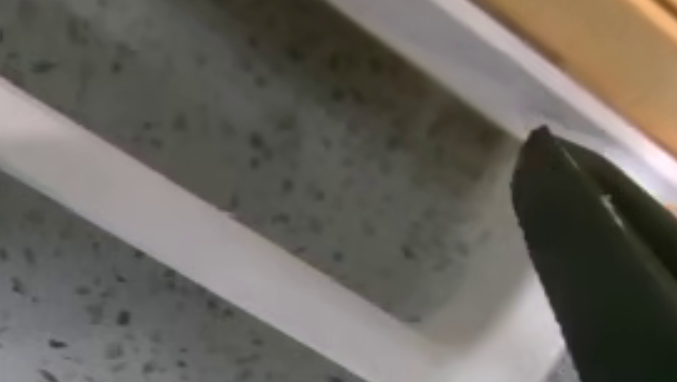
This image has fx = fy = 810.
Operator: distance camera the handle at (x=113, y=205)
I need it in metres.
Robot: 0.116
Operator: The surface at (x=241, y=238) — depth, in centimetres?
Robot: 12.5
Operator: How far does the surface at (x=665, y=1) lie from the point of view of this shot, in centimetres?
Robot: 10.6
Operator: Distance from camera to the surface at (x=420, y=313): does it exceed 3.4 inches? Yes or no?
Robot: yes
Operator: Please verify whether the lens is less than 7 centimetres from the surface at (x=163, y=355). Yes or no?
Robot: no
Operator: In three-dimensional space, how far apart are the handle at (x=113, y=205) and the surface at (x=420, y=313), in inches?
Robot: 3.6
